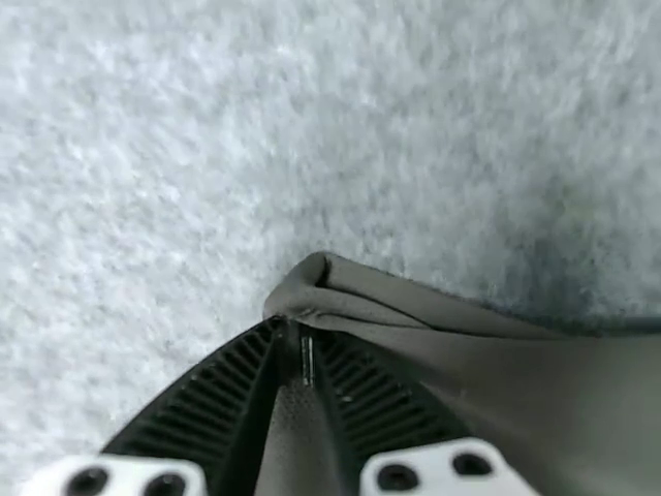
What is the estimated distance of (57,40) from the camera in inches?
4.03

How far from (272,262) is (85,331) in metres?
0.06

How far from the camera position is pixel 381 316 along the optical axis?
120 mm

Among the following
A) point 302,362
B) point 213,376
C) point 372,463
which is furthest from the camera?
point 302,362

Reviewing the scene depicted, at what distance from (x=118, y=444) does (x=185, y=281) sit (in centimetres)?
4.8

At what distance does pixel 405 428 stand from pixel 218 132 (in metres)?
0.08

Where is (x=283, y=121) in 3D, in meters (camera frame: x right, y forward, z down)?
(-0.008, 0.111, -0.028)

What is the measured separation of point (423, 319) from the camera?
0.12 meters

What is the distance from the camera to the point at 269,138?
0.367 feet

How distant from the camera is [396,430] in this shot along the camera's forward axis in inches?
3.44

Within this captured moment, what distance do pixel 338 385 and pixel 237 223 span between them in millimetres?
47

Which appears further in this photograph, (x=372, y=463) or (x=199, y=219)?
(x=199, y=219)

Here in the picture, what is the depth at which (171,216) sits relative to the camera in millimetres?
117

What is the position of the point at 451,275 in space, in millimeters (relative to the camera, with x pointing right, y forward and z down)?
(35, 125, 9)

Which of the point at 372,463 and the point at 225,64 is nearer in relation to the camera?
the point at 372,463

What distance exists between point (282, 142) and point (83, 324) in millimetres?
74

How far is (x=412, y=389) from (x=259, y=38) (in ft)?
0.27

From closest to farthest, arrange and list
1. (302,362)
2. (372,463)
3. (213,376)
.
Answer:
1. (372,463)
2. (213,376)
3. (302,362)

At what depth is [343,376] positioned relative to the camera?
10.2 centimetres

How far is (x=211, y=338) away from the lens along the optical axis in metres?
0.13

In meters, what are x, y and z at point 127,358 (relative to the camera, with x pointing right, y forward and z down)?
(-0.053, 0.132, 0.032)

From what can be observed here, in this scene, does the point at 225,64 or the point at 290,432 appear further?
the point at 290,432

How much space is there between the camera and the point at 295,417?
0.13m
